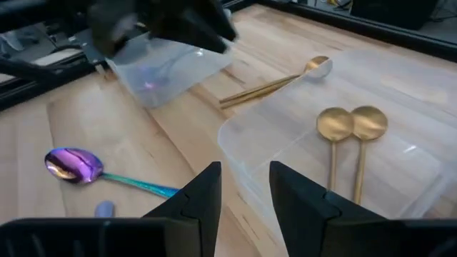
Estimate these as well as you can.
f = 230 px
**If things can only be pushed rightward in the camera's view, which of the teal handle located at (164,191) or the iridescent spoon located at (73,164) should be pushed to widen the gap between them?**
The teal handle.

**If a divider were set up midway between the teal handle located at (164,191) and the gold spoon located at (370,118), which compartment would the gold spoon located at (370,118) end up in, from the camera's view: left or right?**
Right.

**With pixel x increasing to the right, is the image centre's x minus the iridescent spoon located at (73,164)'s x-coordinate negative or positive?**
Positive.

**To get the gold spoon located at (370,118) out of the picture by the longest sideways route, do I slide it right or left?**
Left.

